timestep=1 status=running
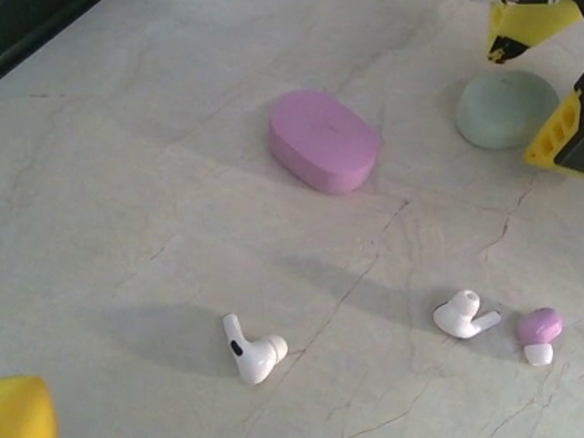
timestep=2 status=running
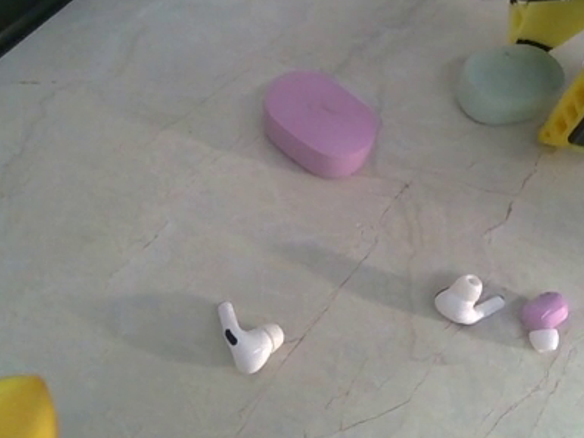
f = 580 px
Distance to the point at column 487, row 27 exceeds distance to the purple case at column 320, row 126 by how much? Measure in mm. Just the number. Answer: 82
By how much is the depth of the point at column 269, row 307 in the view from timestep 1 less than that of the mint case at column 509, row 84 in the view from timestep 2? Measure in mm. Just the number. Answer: 42
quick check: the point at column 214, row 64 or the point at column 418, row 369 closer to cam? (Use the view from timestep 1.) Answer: point at column 418, row 369
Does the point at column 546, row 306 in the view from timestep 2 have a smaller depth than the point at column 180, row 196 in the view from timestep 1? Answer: Yep.
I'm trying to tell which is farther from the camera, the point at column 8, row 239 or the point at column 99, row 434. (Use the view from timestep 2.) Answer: point at column 8, row 239
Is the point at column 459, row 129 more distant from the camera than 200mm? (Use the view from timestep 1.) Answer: Yep.
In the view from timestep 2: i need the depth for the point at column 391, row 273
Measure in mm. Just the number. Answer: 266
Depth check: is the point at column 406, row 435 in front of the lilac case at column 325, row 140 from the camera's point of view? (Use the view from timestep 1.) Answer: Yep.
